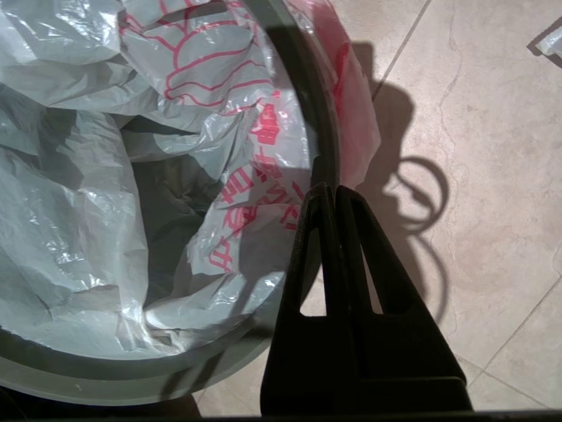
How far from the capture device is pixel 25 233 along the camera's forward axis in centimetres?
22.7

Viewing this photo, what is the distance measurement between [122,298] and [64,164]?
9.9 cm

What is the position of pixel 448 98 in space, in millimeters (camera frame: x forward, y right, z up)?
(395, 181, 121)

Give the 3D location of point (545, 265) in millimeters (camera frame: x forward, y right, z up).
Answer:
(420, 308, -63)

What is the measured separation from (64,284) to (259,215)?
0.12 meters

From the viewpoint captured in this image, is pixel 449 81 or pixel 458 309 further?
pixel 458 309

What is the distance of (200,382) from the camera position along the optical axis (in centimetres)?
18.6

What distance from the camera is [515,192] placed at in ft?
1.33

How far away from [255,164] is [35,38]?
0.380 ft

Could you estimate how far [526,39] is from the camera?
366mm

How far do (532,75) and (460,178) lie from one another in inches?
4.93

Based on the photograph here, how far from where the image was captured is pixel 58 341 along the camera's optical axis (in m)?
0.21

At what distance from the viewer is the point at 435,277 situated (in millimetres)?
453

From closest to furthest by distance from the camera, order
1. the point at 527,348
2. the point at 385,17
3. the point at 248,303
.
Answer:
1. the point at 248,303
2. the point at 385,17
3. the point at 527,348

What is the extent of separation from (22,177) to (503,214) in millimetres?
444

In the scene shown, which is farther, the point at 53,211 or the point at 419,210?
the point at 419,210

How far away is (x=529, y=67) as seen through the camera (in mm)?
372

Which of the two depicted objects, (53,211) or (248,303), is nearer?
(248,303)

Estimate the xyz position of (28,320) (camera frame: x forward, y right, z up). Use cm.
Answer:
(21.4, -13.5, -5.9)

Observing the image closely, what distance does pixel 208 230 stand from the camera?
0.704ft

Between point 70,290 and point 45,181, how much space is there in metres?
0.07

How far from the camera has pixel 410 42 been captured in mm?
388

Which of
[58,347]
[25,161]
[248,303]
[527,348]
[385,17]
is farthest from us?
[527,348]
